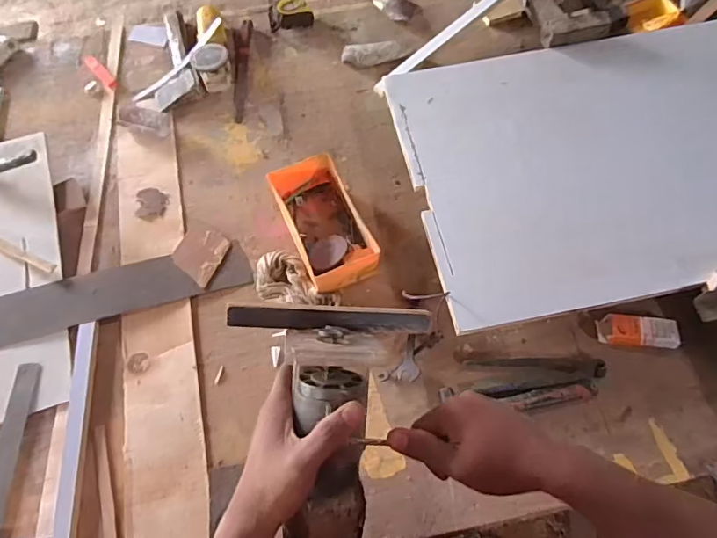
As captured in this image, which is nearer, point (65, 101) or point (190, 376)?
point (190, 376)

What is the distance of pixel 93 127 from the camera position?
1092 mm

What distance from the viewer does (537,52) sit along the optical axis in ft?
3.31

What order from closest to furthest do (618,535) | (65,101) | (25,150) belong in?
(618,535)
(25,150)
(65,101)

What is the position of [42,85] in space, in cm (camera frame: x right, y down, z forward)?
(-71.0, -41.2, 113.0)

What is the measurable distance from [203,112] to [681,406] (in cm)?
104.1

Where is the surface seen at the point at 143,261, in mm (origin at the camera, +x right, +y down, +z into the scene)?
(-390, -14, 913)

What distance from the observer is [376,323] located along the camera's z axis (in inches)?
20.24

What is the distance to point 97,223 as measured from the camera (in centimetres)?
97.3

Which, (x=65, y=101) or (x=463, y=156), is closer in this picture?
(x=463, y=156)

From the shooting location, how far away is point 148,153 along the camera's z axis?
1.04 metres

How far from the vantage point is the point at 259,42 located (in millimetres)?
1172

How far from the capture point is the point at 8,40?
1.16 metres

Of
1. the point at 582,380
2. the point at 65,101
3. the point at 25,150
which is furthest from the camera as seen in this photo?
the point at 65,101

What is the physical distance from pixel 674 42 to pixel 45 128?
132.7cm

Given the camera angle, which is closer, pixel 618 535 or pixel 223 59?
pixel 618 535

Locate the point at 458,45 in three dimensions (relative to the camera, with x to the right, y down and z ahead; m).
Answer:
(0.230, -0.515, 1.158)

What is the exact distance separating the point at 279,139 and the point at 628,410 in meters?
0.81

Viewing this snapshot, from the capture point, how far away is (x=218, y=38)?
3.696ft

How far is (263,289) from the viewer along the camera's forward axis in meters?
0.89

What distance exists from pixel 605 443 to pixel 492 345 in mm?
219

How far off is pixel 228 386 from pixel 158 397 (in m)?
0.11

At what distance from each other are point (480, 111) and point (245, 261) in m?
0.55
